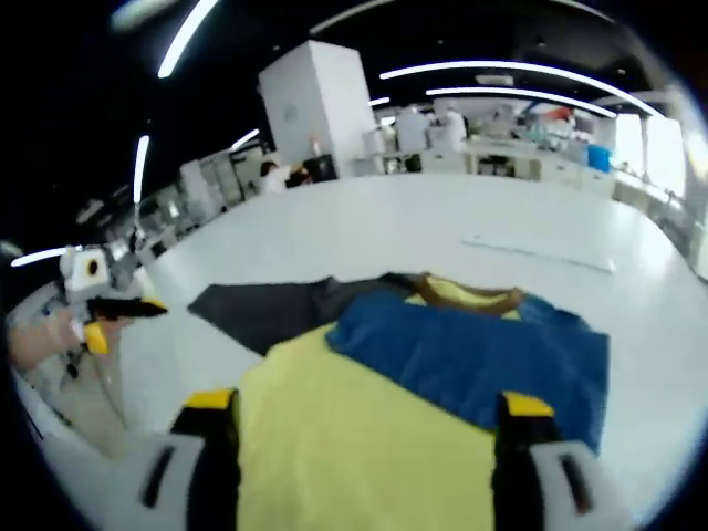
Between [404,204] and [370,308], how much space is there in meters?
0.395

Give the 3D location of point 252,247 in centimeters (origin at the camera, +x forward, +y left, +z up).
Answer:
(57.2, 29.7, 10.4)

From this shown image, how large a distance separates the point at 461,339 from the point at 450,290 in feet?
0.230

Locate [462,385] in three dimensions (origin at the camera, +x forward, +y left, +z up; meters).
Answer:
(0.172, -0.084, -0.084)

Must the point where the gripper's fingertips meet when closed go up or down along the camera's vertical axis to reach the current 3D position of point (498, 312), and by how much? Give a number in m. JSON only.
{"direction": "up", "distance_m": 0.026}

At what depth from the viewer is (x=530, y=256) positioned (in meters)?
0.294

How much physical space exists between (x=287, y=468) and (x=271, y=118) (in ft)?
11.460

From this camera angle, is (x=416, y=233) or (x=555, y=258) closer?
(x=555, y=258)

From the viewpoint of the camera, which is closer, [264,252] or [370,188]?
[264,252]

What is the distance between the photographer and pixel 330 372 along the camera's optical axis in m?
0.215

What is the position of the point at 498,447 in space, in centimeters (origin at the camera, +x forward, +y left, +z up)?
(7.0, -5.8, -7.0)

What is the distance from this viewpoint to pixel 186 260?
699 mm

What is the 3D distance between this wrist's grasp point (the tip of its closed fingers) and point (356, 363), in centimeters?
9.4

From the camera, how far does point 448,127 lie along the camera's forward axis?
5.621 ft

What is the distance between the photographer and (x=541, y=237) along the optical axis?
326 millimetres

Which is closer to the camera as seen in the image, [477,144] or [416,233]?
[416,233]

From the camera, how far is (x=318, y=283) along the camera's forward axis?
13.41 inches

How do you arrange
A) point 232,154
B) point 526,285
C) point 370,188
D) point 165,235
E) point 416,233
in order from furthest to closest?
point 232,154 > point 165,235 > point 370,188 > point 416,233 > point 526,285

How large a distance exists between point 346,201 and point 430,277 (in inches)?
20.02

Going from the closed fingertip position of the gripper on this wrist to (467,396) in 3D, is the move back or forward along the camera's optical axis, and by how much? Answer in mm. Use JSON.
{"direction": "forward", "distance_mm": 35}

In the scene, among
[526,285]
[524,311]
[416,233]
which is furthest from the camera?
[416,233]

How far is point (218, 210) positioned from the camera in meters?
4.546

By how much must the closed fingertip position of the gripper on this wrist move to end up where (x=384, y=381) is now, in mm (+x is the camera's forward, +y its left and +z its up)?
(68, -8, -30)

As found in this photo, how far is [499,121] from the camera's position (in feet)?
12.245

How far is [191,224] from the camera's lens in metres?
4.122

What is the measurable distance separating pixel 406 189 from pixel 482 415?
2.263ft

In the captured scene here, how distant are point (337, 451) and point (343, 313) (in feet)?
0.528
